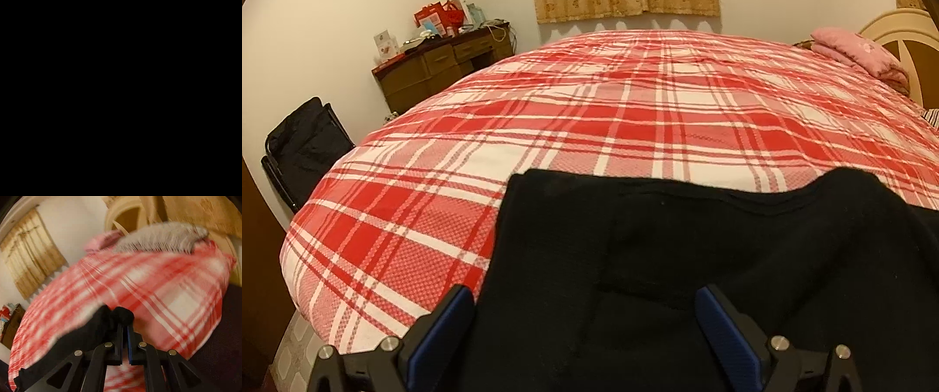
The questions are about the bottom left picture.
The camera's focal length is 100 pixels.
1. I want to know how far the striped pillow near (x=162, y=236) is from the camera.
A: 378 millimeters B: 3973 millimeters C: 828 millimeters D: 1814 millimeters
A
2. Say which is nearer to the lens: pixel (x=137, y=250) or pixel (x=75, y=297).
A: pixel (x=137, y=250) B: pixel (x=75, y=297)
B
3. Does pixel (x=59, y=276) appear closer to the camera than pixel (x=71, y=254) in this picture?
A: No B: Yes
B
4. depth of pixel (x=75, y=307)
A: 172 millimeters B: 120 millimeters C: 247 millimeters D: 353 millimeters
D
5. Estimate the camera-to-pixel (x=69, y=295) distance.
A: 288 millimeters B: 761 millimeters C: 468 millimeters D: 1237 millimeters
C
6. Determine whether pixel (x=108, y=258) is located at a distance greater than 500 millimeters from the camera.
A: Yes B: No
A
